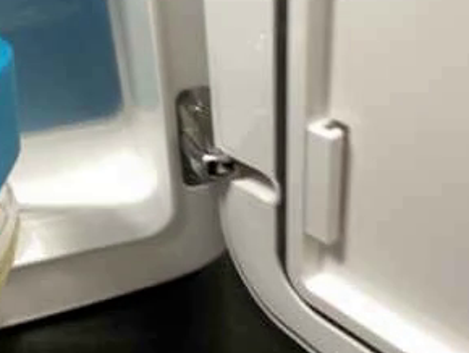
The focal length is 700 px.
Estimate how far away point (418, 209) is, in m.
0.160
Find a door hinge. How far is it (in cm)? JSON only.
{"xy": [206, 164], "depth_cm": 20.7}
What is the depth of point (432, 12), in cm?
13.9
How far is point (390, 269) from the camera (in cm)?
17.4
